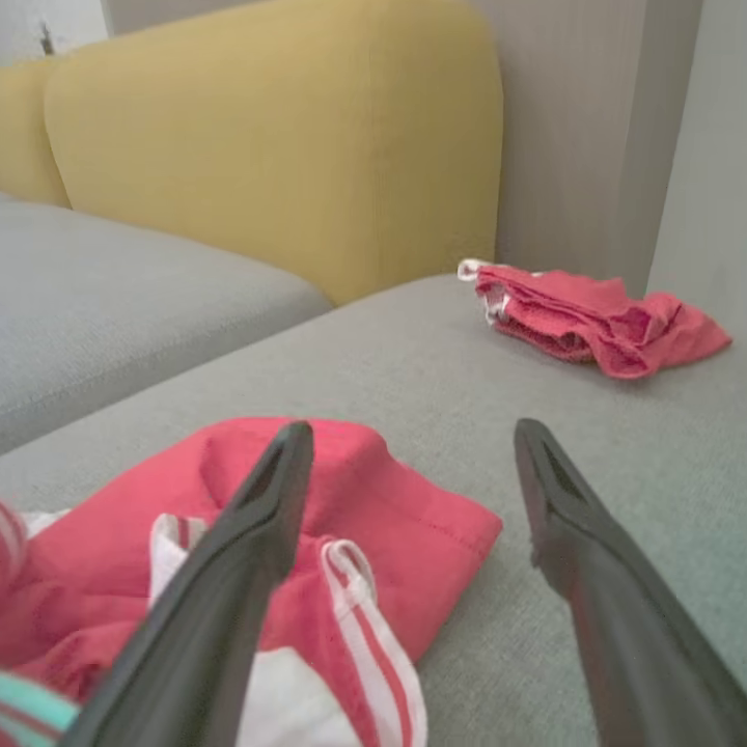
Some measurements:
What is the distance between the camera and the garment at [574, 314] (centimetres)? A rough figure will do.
34 cm, roughly.
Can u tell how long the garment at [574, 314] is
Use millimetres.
Looks like 183 mm.
